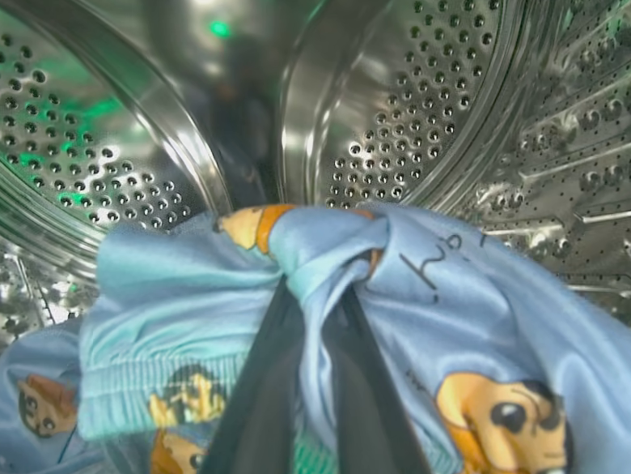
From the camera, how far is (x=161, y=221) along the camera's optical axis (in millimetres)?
396

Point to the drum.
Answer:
(42, 125)

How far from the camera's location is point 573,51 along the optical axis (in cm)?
28.2

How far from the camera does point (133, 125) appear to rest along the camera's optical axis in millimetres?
337

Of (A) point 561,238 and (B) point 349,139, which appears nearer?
(A) point 561,238

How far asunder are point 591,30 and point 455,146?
0.477 ft

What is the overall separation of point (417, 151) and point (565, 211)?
0.489 ft

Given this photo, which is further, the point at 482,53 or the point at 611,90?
the point at 482,53

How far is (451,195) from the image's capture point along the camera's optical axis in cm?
39.1

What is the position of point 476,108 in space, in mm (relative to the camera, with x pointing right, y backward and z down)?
(153, -361, -122)

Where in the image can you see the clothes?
[480,313]

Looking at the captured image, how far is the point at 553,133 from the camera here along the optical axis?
297mm

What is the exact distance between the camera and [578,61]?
27.8cm

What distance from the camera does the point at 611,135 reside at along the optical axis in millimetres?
250

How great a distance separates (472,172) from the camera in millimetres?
378

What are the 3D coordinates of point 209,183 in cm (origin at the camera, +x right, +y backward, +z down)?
(-9.7, -36.2, -4.9)

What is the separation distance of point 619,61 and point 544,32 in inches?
3.09

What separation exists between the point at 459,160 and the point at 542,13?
0.473 ft
